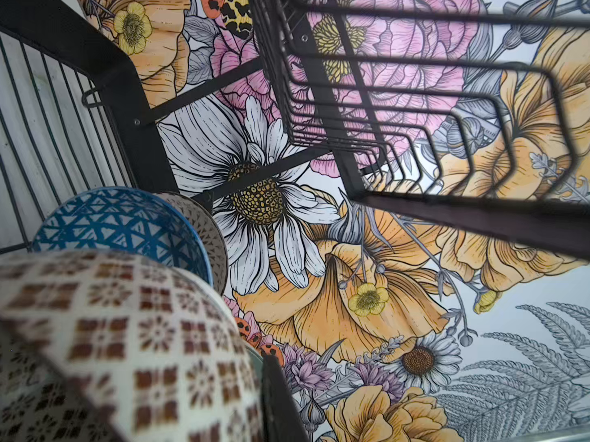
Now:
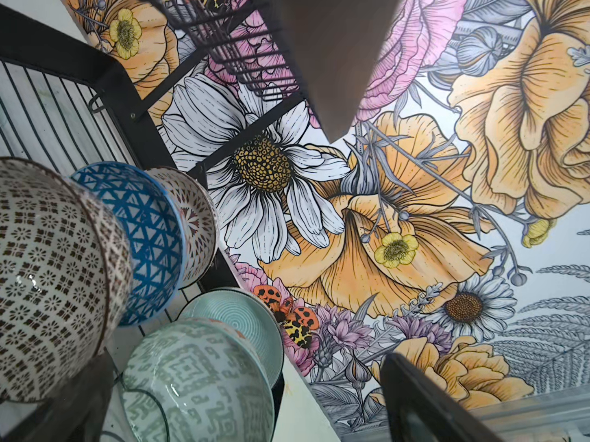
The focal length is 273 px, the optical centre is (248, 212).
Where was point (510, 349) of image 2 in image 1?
[450, 403]
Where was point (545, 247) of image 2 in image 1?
[490, 315]
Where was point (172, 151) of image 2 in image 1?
hidden
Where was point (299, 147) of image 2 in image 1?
[295, 186]
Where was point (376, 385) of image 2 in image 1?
[328, 428]
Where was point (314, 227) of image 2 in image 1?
[296, 266]
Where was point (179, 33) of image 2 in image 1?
[194, 45]
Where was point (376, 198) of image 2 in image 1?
[359, 248]
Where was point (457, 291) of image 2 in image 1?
[415, 345]
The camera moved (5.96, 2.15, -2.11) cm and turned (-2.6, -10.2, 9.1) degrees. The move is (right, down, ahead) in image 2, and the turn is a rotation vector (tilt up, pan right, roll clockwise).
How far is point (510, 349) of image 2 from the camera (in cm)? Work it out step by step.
Match in image 1: (450, 403)
Lens distortion: small, but non-square pixels can throw off triangulation
Estimated depth ≈ 44.9 cm
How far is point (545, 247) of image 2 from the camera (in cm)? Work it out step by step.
Match in image 1: (490, 315)
Lens distortion: small, but non-square pixels can throw off triangulation
Estimated depth ≈ 39.5 cm
